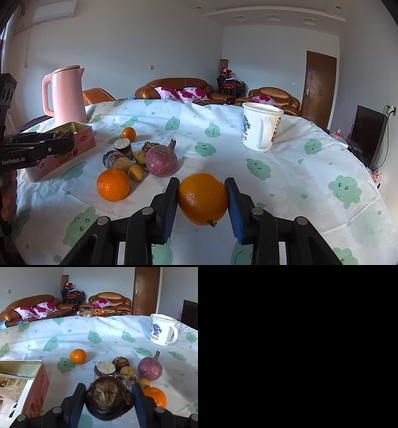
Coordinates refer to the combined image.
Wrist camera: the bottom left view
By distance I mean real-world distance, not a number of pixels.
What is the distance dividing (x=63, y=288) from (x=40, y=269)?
1193 millimetres

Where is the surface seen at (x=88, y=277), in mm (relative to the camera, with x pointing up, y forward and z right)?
(2496, 3939, -416)

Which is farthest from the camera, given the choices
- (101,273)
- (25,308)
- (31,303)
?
(101,273)

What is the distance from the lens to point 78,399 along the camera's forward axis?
0.292 ft

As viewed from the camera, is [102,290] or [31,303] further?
[102,290]

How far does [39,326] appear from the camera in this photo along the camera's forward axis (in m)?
0.396

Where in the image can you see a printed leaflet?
(0, 403)

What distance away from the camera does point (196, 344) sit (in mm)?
355

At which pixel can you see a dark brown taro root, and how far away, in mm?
(109,401), 94 mm

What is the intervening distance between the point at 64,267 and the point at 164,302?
3791mm

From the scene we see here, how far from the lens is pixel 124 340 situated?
42.0 centimetres

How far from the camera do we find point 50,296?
3254mm

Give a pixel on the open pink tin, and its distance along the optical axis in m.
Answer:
(39, 392), 0.171 m

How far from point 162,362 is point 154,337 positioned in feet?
0.453

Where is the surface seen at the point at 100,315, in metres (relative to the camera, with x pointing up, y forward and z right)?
(0.556, 2.086, 0.016)

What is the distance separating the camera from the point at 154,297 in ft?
12.477

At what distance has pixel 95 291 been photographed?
13.447 feet

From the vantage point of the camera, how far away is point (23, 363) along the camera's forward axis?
0.697ft

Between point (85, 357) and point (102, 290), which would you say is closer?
point (85, 357)

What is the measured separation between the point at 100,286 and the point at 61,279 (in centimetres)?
151.4
